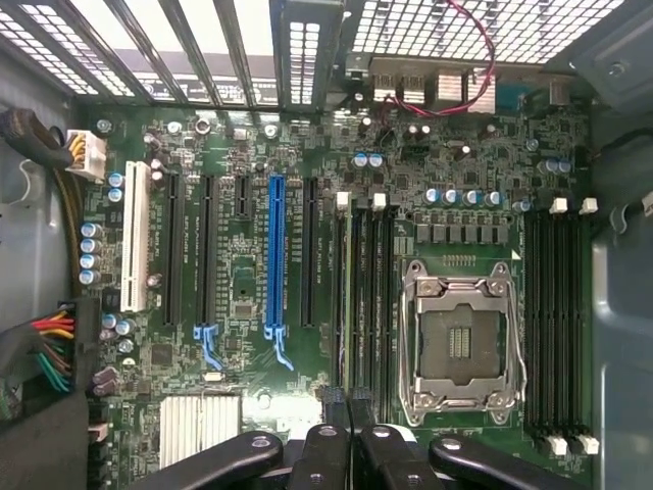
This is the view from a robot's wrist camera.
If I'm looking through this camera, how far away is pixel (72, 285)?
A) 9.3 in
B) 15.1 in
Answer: A
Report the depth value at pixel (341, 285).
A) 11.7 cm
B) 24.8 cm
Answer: B
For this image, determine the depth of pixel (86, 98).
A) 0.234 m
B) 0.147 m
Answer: A
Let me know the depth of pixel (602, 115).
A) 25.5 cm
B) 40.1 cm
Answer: A
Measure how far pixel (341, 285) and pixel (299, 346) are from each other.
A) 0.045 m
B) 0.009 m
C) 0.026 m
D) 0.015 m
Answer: A
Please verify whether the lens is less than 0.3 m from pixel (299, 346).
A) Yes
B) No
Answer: A
